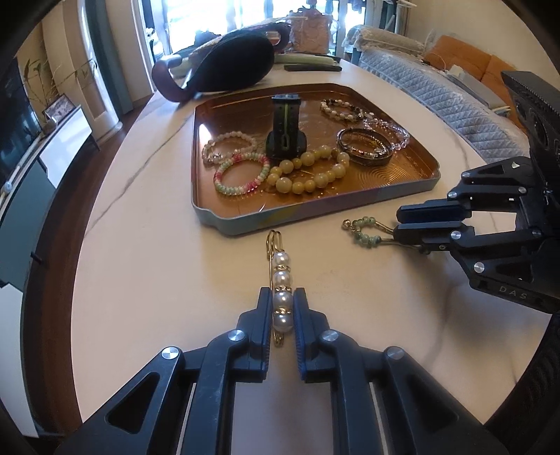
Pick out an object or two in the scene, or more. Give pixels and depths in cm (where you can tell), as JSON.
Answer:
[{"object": "purple handle", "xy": [224, 63], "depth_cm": 25.0}, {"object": "metal bangle", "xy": [364, 147]}, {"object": "copper tray", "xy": [224, 217]}, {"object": "yellow bead strand", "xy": [308, 175]}, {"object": "black watch band", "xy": [285, 130]}, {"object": "quilted sofa", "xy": [438, 95], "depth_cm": 65.7}]

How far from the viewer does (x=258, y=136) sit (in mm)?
225

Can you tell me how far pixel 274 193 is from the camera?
176 mm

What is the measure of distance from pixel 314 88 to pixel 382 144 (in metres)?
0.175

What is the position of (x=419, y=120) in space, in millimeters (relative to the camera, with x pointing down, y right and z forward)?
(-206, 245, 281)

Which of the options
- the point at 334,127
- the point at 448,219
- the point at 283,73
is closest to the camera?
the point at 448,219

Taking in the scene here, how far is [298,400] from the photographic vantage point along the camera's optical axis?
9.7cm

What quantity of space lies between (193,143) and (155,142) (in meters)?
0.091

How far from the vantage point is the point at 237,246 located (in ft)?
0.496

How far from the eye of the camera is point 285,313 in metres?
0.114

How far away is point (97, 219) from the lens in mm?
170

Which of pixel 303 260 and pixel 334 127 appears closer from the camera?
pixel 303 260

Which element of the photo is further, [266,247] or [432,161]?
[432,161]

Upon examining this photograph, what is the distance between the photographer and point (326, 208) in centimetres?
15.8

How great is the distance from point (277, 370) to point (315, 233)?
0.318ft

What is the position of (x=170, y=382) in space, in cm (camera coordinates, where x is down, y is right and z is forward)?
(4.7, -3.6, 5.1)

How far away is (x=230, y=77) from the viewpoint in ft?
0.931

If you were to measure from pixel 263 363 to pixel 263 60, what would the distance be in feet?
1.352
